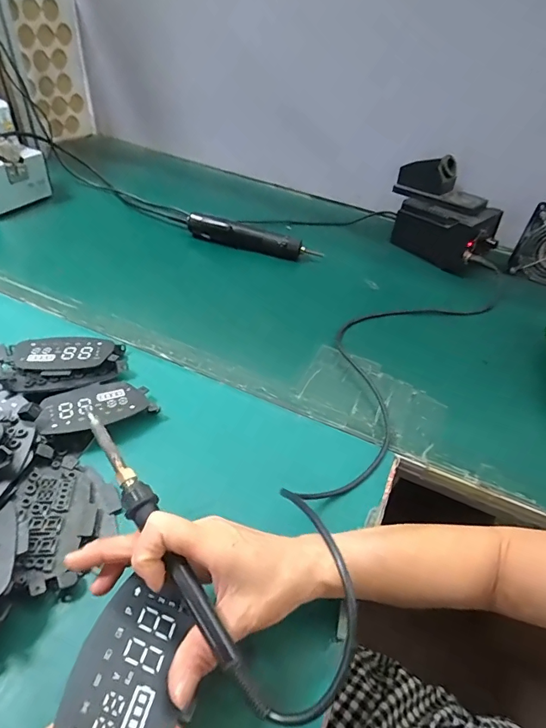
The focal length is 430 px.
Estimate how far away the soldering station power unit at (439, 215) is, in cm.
75.8
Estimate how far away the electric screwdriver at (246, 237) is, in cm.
73.1
